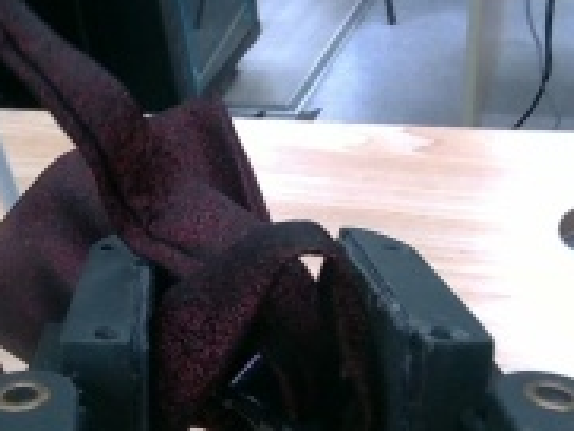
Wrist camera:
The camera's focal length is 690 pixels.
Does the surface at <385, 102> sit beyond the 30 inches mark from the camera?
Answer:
Yes.
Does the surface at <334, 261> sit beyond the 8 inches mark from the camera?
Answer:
No.
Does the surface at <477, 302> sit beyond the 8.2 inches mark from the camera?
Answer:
Yes.
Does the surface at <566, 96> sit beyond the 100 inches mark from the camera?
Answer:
No.
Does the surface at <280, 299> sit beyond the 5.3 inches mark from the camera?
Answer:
No.
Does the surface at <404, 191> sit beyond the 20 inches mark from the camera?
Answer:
No.
